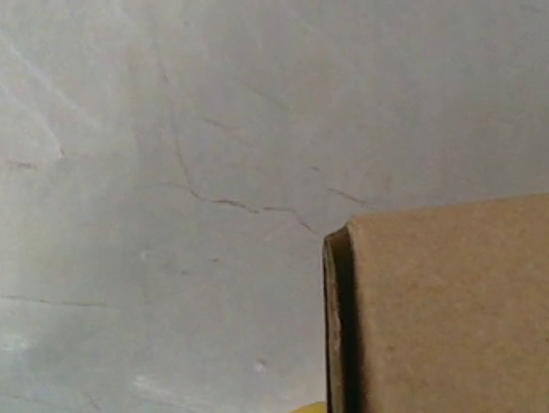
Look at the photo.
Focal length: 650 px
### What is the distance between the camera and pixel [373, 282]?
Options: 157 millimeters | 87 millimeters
87 millimeters

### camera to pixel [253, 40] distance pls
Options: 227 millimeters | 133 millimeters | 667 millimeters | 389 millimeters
227 millimeters

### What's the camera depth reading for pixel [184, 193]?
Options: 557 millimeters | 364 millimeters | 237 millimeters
237 millimeters

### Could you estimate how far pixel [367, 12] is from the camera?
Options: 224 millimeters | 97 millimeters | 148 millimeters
224 millimeters

